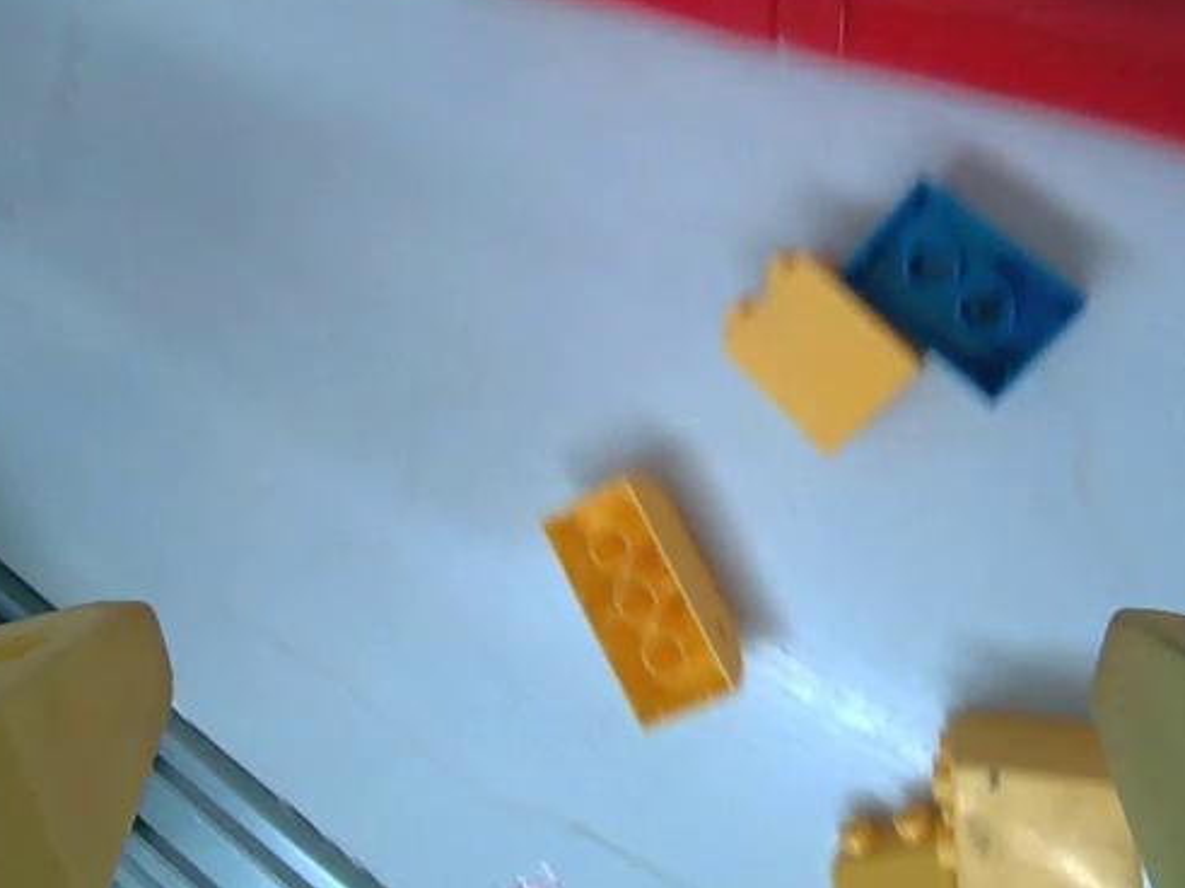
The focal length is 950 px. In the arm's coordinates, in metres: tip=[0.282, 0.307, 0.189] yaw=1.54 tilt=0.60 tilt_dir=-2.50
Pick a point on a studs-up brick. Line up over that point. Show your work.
Studs-up brick: pixel (824, 355)
Going straight down, the gripper lands at: (885, 438)
Offset right in the image ≈ -0.010 m
Offset up in the image ≈ 0.023 m
Image right, in the arm's axes = (cos(yaw), sin(yaw)) = (cos(1.54), sin(1.54)) = (0.031, 1.000)
Image up, in the arm's axes = (-sin(yaw), cos(yaw)) = (-1.000, 0.031)
Move = offset right · image right + offset up · image up = -0.010 · (0.031, 1.000) + 0.023 · (-1.000, 0.031) = (-0.023, -0.009) m
Goal = tip + move = (0.282, 0.307) + (-0.023, -0.009) = (0.259, 0.298) m
Distance to move = √((-0.023)² + (-0.009)²) = 0.025 m
Lined up already (within 0.02 m)? 0.025 ≥ 0.02, so no
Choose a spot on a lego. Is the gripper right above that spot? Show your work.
Lego: pixel (640, 580)
Going straight down, the gripper lands at: (885, 438)
Offset right in the image ≈ -0.062 m
Offset up in the image ≈ -0.040 m
Image right, in the arm's axes = (cos(yaw), sin(yaw)) = (cos(1.54), sin(1.54)) = (0.031, 1.000)
Image up, in the arm's axes = (-sin(yaw), cos(yaw)) = (-1.000, 0.031)
Move = offset right · image right + offset up · image up = -0.062 · (0.031, 1.000) + (-0.040) · (-1.000, 0.031) = (0.038, -0.063) m
Goal = tip + move = (0.282, 0.307) + (0.038, -0.063) = (0.320, 0.244) m
Distance to move = √(0.038² + (-0.063)²) = 0.074 m
Lined up (within 0.02 m)? 0.074 ≥ 0.02, so no
